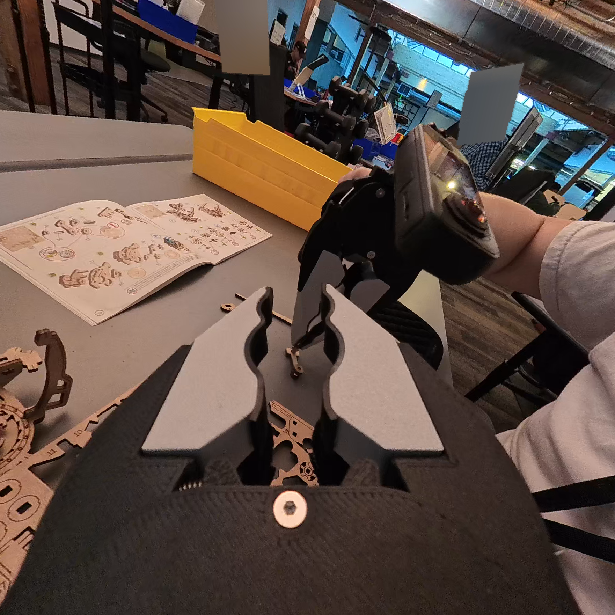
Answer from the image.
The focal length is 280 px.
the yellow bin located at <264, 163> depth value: 48.5 centimetres.
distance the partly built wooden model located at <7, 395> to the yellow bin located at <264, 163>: 45.6 centimetres.
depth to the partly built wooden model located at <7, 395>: 14.9 centimetres.
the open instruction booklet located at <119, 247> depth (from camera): 27.9 centimetres.
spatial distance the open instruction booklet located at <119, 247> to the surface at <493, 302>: 344.2 centimetres.
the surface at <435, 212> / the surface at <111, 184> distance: 43.9 centimetres.
